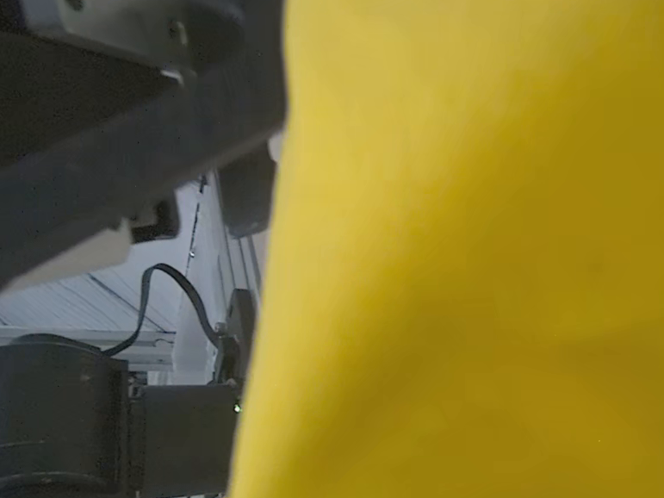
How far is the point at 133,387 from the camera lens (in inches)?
14.30

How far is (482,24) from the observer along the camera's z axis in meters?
0.053

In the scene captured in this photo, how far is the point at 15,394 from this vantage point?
12.71 inches

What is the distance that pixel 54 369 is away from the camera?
1.092 ft

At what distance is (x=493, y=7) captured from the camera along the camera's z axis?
5.2 centimetres

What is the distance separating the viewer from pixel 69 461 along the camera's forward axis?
1.048ft

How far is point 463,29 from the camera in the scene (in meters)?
0.054
